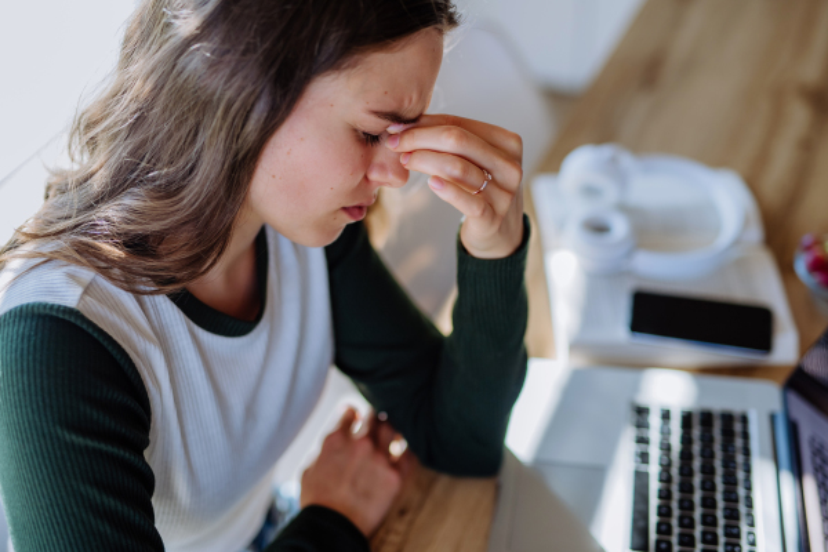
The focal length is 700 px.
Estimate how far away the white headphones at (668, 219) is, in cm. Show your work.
Edges: (563, 199), (756, 214)
Physical size across the line of sight ≈ 31.9 cm
Size in pixels = √((756 - 563)² + (214 - 199)²) = 194 px
Distance = focal length · physical size / size in pixels = 700 · 31.9 / 194 = 115.1 cm
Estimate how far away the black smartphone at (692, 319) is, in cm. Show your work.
Edges: (631, 313), (772, 331)
Physical size across the line of sight ≈ 20.8 cm
Size in pixels = √((772 - 631)² + (331 - 313)²) = 142 px
Distance = focal length · physical size / size in pixels = 700 · 20.8 / 142 = 102.5 cm
